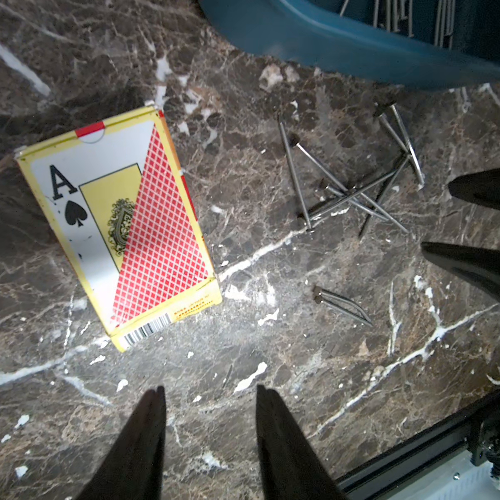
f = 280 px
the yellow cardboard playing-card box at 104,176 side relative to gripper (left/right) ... left
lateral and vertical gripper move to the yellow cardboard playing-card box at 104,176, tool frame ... left by 5.0 centimeters and up by 5.5 centimeters
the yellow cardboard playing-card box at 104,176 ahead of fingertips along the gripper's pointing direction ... 6.8 centimeters
